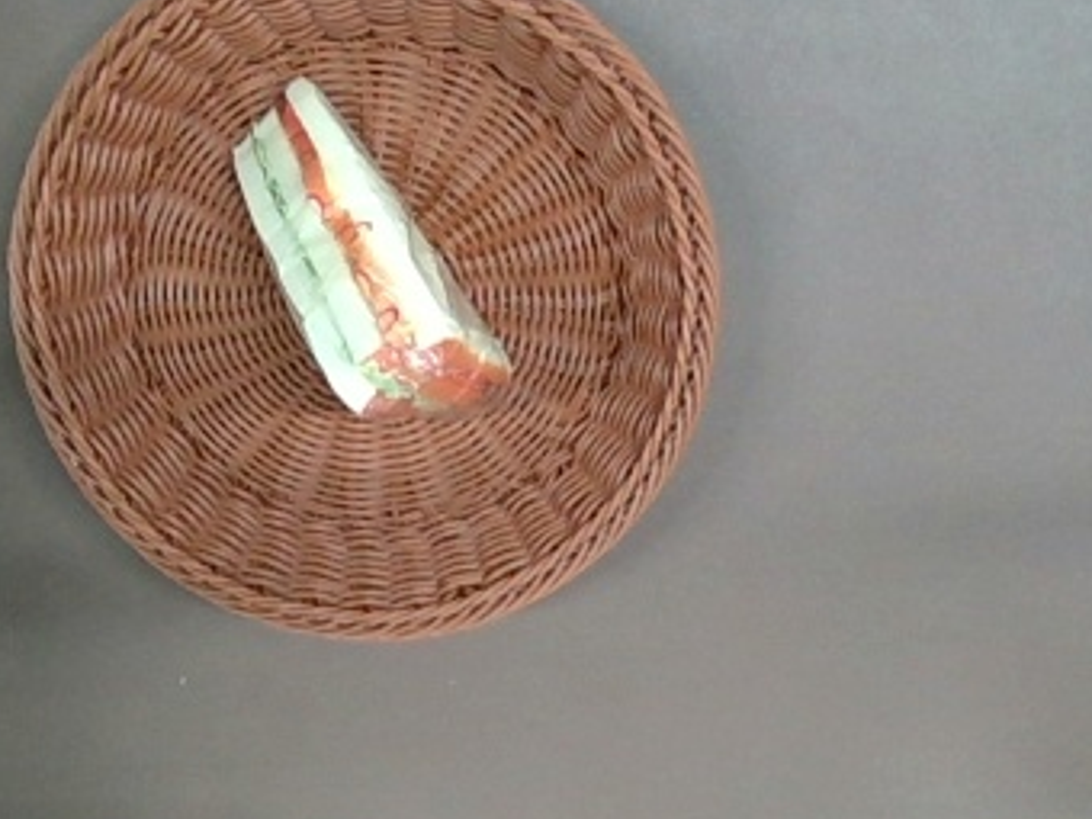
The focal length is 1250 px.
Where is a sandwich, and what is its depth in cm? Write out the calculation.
Pixel: (364, 261)
Opposite edges: (287, 306), (411, 221)
Apparent size = sqrt((411 - 287)^2 + (306 - 221)^2) = 150 px
Actual size: about 5.8 cm
Depth = focal length * actual size / apparent size = 1250 * 5.8 / 150 = 48.3 cm
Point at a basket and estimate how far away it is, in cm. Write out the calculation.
Pixel: (123, 441)
Opposite edges: (11, 284), (717, 284)
Apparent size = 717 - 11 = 706 px
Actual size: about 29.2 cm
Depth = focal length * actual size / apparent size = 1250 * 29.2 / 706 = 51.7 cm
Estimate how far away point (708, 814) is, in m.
0.655
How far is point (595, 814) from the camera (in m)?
0.653
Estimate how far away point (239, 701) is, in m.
0.627
